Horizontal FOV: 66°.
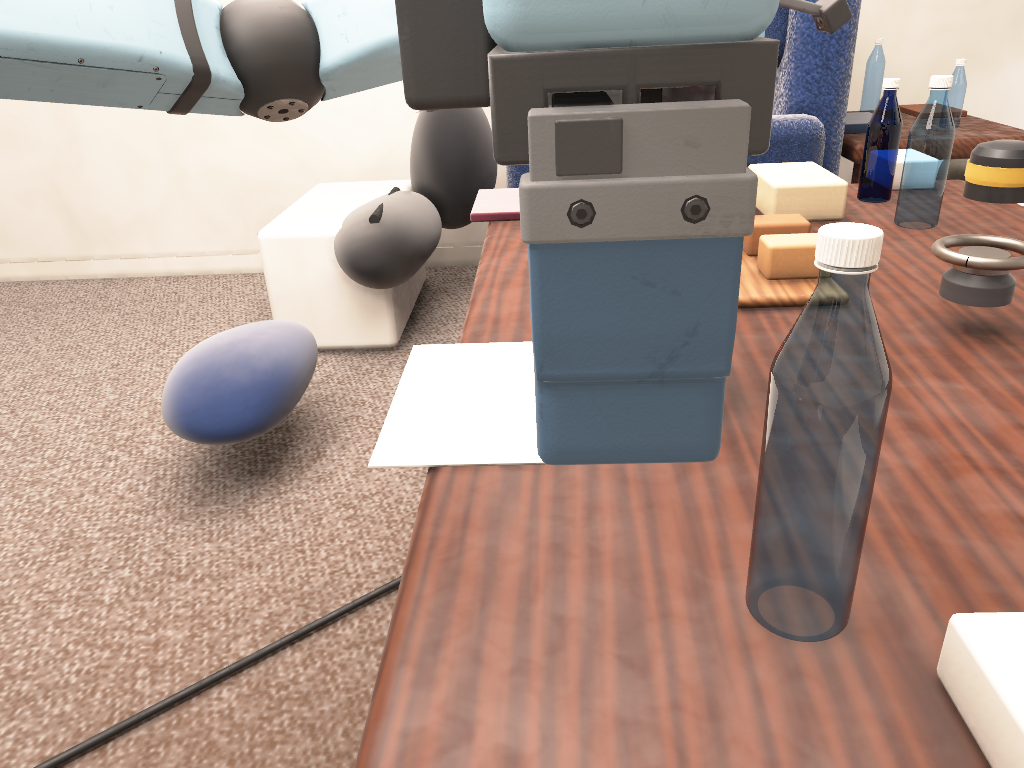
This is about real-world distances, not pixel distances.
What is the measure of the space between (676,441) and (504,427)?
0.60m

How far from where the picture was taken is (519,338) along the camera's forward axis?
97.4cm

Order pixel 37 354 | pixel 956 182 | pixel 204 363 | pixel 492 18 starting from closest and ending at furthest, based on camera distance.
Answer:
pixel 492 18, pixel 956 182, pixel 204 363, pixel 37 354

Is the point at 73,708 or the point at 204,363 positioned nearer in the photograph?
the point at 73,708

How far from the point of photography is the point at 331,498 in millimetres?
1963

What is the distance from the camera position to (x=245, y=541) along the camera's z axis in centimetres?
181.8

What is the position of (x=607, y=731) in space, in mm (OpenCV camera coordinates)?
(54, 198, 446)

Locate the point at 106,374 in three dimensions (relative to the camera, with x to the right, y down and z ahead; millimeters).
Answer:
(-1414, -33, 2724)

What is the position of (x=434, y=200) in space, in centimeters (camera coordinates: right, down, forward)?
(-29.7, -70.2, 298.9)

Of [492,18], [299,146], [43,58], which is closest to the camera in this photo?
[492,18]

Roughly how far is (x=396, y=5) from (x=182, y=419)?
1.80m

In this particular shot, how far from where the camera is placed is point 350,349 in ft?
9.22

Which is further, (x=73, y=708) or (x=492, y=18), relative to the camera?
(x=73, y=708)

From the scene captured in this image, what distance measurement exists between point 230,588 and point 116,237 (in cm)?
262.9

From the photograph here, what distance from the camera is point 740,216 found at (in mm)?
138

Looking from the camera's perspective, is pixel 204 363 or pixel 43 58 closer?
pixel 43 58

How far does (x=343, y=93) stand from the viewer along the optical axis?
0.70 m

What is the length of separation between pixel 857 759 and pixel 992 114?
12.070 feet

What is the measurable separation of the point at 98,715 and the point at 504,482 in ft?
3.68

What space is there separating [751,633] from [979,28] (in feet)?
11.67

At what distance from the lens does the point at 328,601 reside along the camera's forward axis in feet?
5.31

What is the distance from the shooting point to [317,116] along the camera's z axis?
3.41 m

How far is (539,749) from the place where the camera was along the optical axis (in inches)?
17.21
